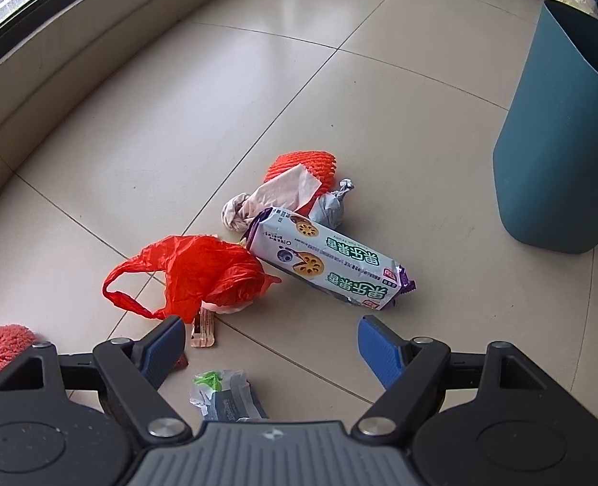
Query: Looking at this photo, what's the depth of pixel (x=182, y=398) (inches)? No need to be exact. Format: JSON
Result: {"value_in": 14}
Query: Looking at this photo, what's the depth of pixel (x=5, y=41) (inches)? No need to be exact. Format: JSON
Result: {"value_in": 16}
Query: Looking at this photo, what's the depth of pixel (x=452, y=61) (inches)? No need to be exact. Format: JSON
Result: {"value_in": 25}
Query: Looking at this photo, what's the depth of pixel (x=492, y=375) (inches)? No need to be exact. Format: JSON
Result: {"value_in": 3}
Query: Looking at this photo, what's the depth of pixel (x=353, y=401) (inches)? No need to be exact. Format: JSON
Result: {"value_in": 14}
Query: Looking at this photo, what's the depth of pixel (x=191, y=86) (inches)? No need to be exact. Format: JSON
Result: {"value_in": 24}
